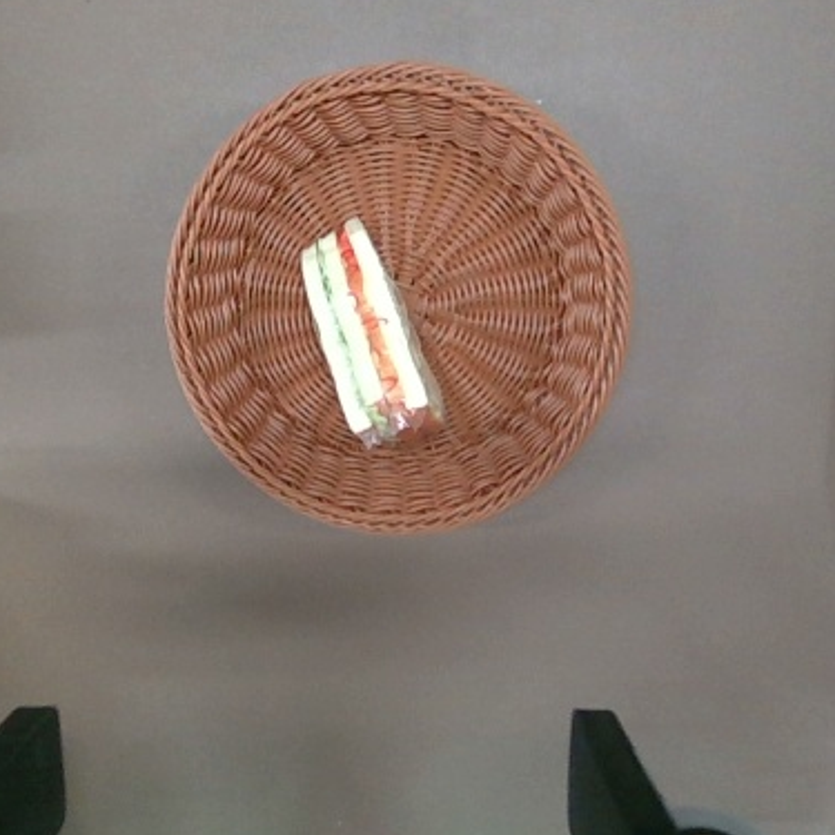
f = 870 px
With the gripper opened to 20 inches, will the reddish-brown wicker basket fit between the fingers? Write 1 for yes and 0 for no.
1

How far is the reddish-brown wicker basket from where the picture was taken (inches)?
22.4 inches.

